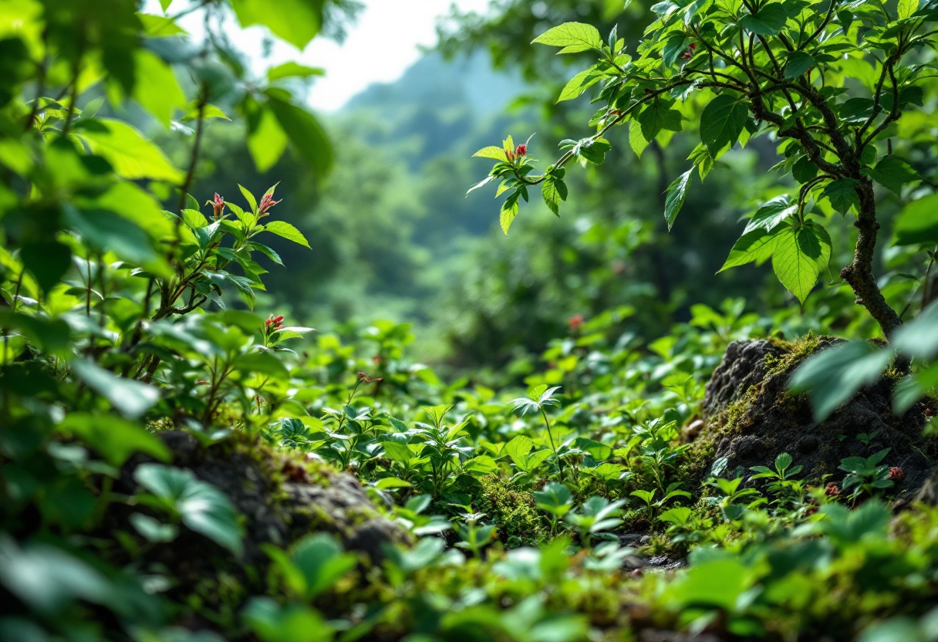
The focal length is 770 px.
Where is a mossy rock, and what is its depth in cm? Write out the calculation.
Pixel: (264, 515)
Edge pixels: (100, 535), (373, 504)
Size in the image = √((373 − 100)² + (535 − 504)²) = 275 px
True size ≈ 26.2 cm
Distance = focal length × true size / size in the image = 770 × 26.2 / 275 = 73.4 cm
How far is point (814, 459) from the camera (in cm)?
98.5
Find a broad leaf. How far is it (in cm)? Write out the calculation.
Pixel: (126, 150)
Edge pixels: (78, 123), (181, 181)
Size in the image = √((181 − 78)² + (181 − 123)²) = 118 px
True size ≈ 10.6 cm
Distance = focal length × true size / size in the image = 770 × 10.6 / 118 = 69.2 cm
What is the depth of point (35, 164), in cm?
59.1
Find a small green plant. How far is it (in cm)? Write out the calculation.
Pixel: (541, 404)
Edge pixels: (533, 387), (563, 478)
Size in the image = √((563 − 533)² + (478 − 387)²) = 96 px
True size ≈ 13.1 cm
Distance = focal length × true size / size in the image = 770 × 13.1 / 96 = 105.1 cm
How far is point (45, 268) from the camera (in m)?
0.609
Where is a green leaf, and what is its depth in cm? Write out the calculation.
Pixel: (194, 503)
Edge pixels: (141, 464), (240, 538)
Size in the image = √((240 − 141)² + (538 − 464)²) = 124 px
True size ≈ 9.8 cm
Distance = focal length × true size / size in the image = 770 × 9.8 / 124 = 60.9 cm
